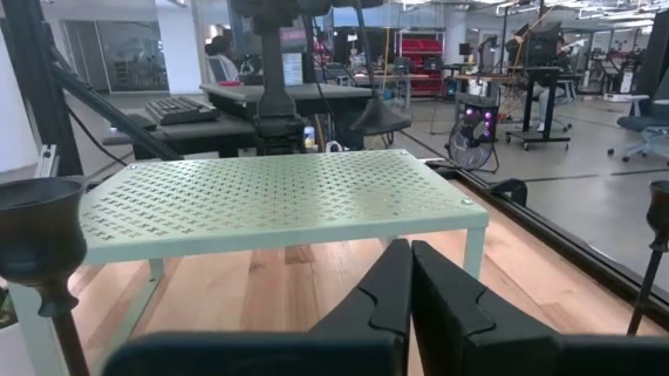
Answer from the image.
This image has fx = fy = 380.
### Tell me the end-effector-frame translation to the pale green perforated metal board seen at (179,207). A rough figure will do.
Move the gripper 16cm to the left, 6cm down and 17cm forward.

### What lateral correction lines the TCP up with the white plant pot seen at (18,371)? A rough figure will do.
26cm to the left, more or less.

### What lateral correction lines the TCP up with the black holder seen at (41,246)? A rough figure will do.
12cm to the left, more or less.

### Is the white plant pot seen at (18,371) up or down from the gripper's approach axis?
For pointing at the white plant pot seen at (18,371), the required vertical shift in gripper coordinates is down.

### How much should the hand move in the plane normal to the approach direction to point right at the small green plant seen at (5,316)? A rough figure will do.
In the end effector's frame, pointing the fingers straight at the small green plant seen at (5,316) calls for a shift of 27cm to the left and 12cm down.

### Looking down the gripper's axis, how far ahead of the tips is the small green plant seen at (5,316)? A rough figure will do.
The small green plant seen at (5,316): 12cm.

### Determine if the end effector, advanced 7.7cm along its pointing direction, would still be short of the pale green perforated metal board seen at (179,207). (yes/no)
yes

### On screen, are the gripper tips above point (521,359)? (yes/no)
Yes.

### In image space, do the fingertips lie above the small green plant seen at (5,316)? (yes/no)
Yes.

